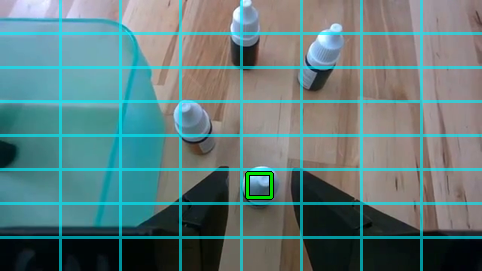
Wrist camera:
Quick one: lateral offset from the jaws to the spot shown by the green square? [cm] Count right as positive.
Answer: -0.3
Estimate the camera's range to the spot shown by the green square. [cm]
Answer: 10.0
